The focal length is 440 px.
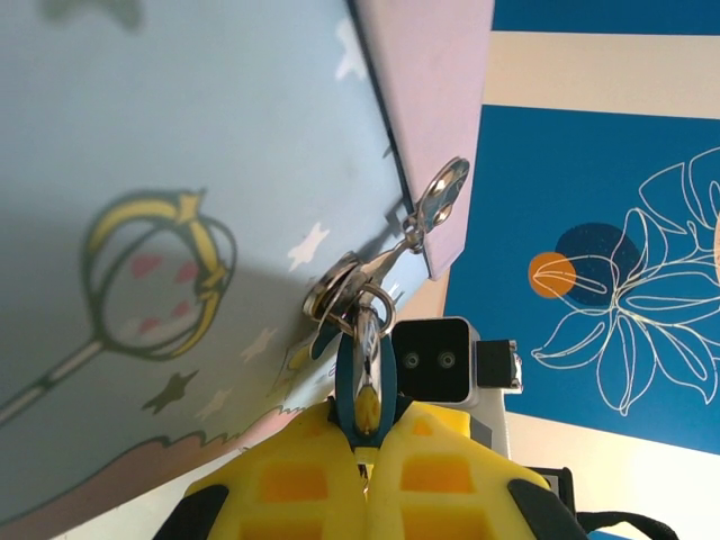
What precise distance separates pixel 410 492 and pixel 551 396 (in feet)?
1.917

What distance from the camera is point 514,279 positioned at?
60.1cm

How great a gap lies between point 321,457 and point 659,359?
0.618 meters

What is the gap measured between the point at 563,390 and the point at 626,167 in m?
0.307

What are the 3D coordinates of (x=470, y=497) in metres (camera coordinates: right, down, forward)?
(0.015, 0.031, 0.061)

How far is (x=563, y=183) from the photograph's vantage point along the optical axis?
0.597 meters

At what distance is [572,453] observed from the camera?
564mm

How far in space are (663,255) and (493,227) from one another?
0.702 ft

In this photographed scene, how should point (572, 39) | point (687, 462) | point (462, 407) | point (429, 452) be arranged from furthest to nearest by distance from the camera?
point (572, 39), point (687, 462), point (462, 407), point (429, 452)

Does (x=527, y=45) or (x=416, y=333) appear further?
(x=527, y=45)

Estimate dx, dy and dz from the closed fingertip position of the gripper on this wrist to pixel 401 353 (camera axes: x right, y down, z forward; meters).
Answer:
(0.019, 0.008, 0.130)

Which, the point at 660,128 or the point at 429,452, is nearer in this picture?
the point at 429,452

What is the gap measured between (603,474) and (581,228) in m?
0.315

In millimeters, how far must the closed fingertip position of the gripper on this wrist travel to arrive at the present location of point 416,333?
134

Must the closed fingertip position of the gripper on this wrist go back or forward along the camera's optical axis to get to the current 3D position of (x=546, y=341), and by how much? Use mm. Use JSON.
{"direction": "forward", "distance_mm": 490}

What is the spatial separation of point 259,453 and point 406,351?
15.6 centimetres

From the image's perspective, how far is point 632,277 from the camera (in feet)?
1.858

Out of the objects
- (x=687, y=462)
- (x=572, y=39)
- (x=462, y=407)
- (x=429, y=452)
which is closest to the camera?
(x=429, y=452)

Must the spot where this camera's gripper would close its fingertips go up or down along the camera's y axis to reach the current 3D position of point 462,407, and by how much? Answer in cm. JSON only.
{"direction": "down", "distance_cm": 3.2}

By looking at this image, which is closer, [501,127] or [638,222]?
[638,222]

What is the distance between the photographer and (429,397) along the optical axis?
0.213 meters

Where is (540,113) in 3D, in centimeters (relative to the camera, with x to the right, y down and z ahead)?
(25.1, -21.8, 61.3)

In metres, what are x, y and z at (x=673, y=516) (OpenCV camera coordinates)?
(0.379, 0.300, 0.532)

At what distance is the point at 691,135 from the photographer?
22.30 inches

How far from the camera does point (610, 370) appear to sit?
56.2cm

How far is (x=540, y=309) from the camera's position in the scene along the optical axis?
0.589 m

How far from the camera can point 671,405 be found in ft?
1.782
